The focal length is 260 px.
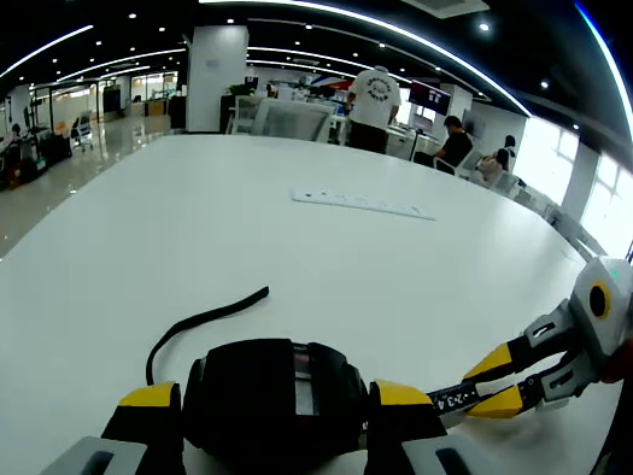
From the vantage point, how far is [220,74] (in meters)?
4.304

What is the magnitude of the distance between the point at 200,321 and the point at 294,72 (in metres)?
6.970

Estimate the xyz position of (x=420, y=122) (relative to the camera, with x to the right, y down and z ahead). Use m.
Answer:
(1.603, -1.755, 3.402)

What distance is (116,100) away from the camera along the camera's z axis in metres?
4.184

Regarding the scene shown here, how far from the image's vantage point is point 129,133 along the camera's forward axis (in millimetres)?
3820

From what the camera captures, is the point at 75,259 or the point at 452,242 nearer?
the point at 75,259

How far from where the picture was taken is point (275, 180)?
0.488 m

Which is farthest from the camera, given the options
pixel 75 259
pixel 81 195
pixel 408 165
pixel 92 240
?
pixel 408 165

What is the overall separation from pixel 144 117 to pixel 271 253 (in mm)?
6636

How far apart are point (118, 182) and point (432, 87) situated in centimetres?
405.3

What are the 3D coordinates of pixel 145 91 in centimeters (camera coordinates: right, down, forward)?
(-406.1, -380.0, 456.0)

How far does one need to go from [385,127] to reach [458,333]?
111.61 inches

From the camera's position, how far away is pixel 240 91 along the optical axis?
3165mm

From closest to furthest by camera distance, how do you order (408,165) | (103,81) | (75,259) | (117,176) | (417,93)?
1. (75,259)
2. (117,176)
3. (408,165)
4. (417,93)
5. (103,81)

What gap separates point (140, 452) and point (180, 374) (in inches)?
4.61

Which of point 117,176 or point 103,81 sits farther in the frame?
point 103,81

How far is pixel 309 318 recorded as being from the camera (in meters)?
0.213

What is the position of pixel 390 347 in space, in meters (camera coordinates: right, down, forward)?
(0.065, 0.093, 0.200)

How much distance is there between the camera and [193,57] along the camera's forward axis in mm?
3908

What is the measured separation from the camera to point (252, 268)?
25.6 centimetres

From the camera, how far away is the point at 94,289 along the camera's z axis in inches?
6.93

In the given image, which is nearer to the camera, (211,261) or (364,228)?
(211,261)

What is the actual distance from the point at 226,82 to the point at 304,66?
2.288m
